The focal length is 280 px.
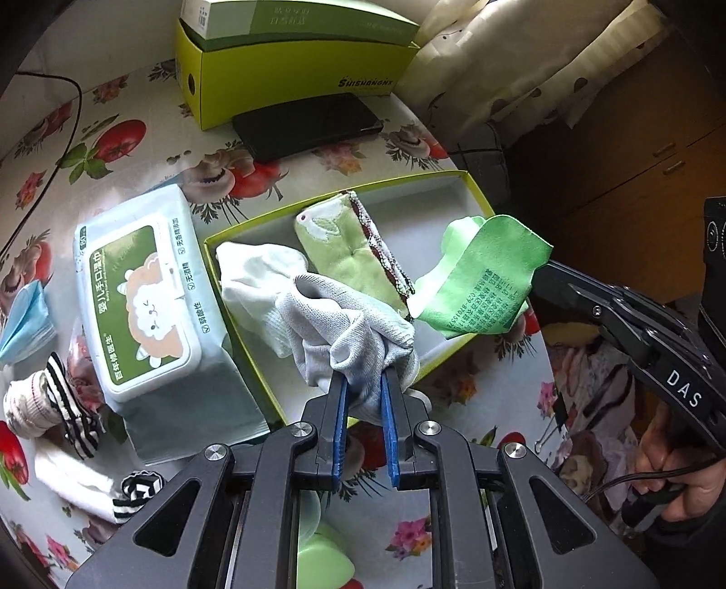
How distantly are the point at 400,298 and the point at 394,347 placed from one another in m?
0.081

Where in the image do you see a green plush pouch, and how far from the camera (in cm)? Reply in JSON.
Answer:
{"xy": [345, 254], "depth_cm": 19.5}

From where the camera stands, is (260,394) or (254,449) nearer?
(254,449)

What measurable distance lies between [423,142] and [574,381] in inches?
40.01

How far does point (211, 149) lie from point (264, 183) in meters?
0.073

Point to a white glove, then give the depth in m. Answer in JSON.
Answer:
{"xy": [259, 277], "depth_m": 0.159}

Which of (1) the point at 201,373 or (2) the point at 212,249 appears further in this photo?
(2) the point at 212,249

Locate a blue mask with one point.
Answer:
[23,317]

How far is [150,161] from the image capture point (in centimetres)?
18.5

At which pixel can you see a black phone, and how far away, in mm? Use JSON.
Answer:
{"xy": [309, 125], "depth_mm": 248}

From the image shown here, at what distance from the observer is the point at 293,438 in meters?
0.075

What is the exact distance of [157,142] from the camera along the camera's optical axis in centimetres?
19.0

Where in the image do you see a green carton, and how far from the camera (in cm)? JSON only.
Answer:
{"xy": [291, 68], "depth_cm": 19.9}

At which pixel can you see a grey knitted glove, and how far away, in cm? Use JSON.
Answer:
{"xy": [345, 326], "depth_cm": 10.8}

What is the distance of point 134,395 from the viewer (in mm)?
101

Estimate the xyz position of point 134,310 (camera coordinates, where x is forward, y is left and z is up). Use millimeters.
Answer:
(108, 117, -3)

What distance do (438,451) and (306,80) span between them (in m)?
0.337

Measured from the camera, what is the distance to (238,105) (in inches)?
8.28

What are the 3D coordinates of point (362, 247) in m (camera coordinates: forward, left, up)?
(0.198, -0.001, 0.041)

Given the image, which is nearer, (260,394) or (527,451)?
(527,451)

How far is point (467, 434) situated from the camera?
0.794 ft

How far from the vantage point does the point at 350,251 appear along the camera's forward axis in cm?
19.7

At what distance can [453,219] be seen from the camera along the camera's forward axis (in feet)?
0.959
